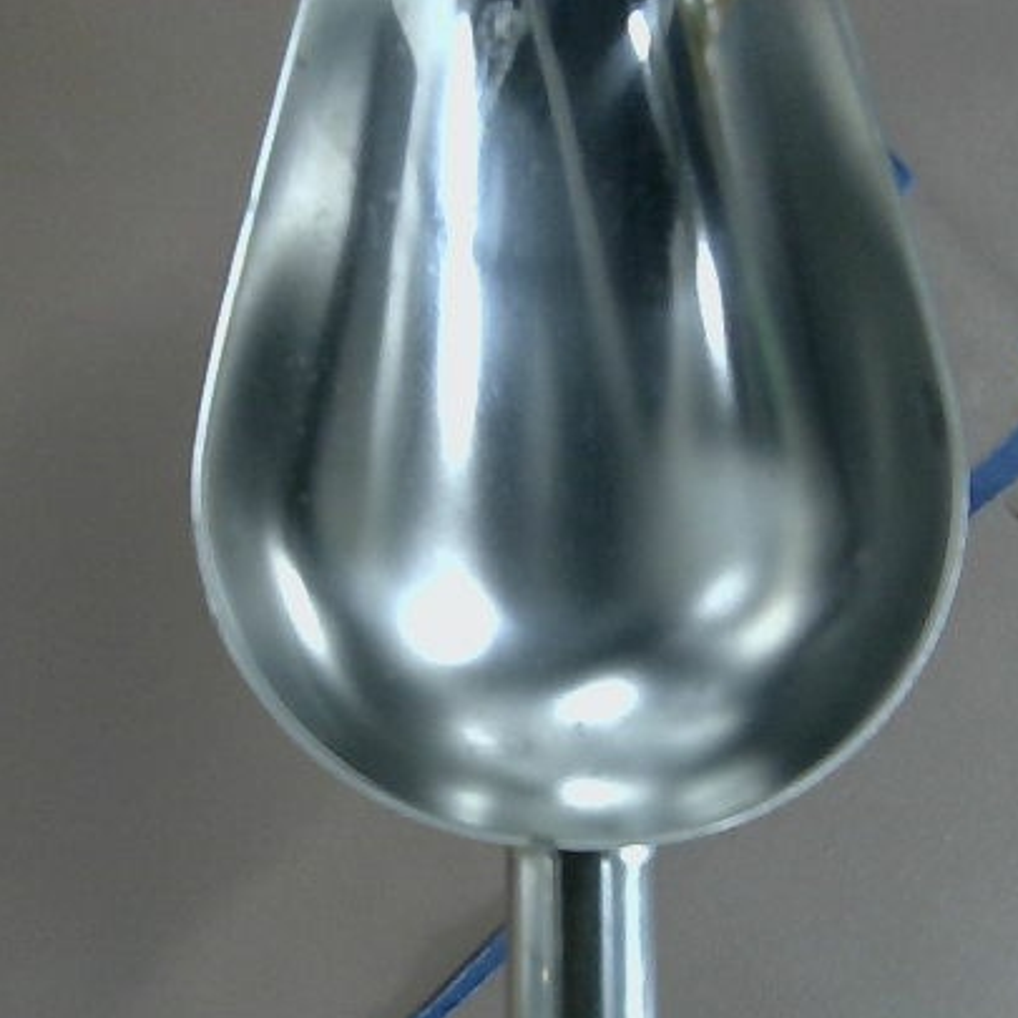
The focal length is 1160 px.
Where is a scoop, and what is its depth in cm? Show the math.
Position in the image: (581, 466)
Edges: (209, 598), (946, 598)
Apparent size = 946 − 209 = 737 px
Physical size ≈ 8.7 cm
Depth = focal length × physical size / apparent size = 1160 × 8.7 / 737 = 13.7 cm
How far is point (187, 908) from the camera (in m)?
0.29
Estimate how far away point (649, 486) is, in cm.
13.5
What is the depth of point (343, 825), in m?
0.29
